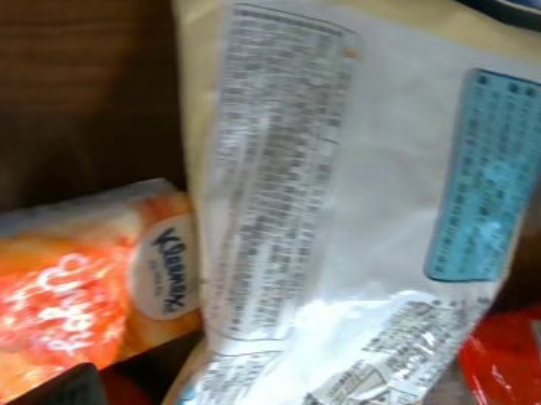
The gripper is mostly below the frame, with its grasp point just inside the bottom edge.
As seen by the hand camera, should the hand move up or down to line up on the packet at (378, 101)? Use a full sentence.

Going by the hand-eye camera, the hand must shift toward the packet at (378, 101) up.

how much left or right till im lined up with the packet at (378, 101)
Use a full sentence.

Relative to the jaws, the side-to-side position of the packet at (378, 101) is 0.4 inches to the right.

